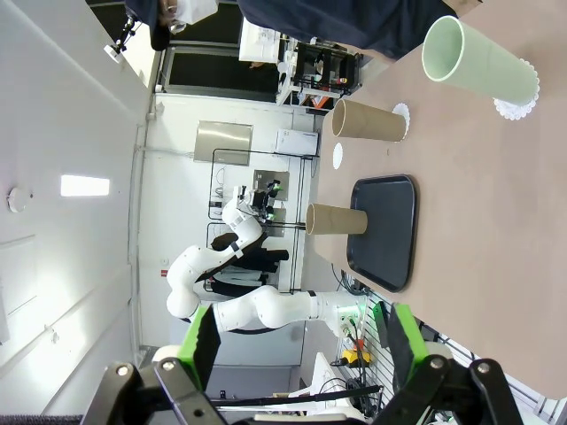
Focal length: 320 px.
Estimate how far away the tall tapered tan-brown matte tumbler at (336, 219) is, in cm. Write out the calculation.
Physical size ≈ 6.9 cm
Edges: (336, 207), (336, 233)
Apparent size = 233 - 207 = 26 px
Depth = focal length * physical size / apparent size = 320 * 6.9 / 26 = 84.9 cm
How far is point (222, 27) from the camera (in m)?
4.477
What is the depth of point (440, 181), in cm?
55.3
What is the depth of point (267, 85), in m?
4.664
